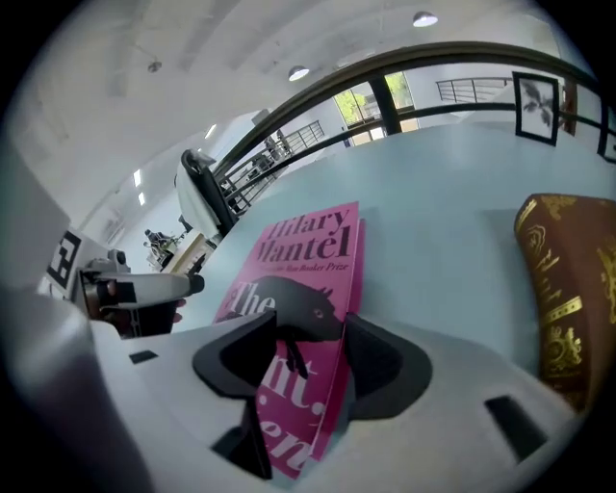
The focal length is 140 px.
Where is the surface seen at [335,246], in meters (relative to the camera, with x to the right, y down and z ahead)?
(0.022, 0.004, 0.124)

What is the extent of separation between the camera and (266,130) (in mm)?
574

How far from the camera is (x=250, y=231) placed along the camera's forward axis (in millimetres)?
364

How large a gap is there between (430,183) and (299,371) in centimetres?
26.0

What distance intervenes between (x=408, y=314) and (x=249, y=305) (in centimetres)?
13.7

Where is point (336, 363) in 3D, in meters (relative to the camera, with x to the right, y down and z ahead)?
(0.016, 0.075, 0.073)

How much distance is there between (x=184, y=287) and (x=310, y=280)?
4.86 inches

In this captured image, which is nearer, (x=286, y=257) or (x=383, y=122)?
(x=286, y=257)

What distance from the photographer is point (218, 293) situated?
0.808 feet

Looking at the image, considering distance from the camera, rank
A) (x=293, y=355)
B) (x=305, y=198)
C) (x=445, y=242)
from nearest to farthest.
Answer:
(x=293, y=355)
(x=445, y=242)
(x=305, y=198)

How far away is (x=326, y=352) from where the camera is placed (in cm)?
7.9

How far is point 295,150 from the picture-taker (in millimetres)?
5018

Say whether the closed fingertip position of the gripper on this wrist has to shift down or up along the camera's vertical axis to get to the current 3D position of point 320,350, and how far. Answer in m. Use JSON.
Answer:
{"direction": "down", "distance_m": 0.019}

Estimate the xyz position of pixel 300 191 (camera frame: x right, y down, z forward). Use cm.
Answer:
(-2.7, -13.5, 37.6)

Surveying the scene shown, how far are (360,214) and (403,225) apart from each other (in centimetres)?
6.4

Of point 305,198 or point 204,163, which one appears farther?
point 204,163

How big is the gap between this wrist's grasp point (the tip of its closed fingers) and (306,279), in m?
0.02

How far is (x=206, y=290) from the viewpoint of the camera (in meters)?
0.28

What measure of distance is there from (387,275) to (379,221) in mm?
74

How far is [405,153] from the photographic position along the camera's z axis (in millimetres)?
251

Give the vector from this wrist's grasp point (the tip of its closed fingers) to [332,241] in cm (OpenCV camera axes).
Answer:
(2.7, -5.3, 2.2)

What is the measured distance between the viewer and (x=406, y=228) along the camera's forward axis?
0.464 ft

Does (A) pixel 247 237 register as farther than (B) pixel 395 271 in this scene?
Yes

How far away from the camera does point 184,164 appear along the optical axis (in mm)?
535

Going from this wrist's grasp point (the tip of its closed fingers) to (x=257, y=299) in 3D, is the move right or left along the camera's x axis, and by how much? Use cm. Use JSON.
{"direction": "left", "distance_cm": 4.3}

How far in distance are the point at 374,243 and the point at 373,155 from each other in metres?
0.28

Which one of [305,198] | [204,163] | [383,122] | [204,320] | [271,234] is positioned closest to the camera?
[271,234]
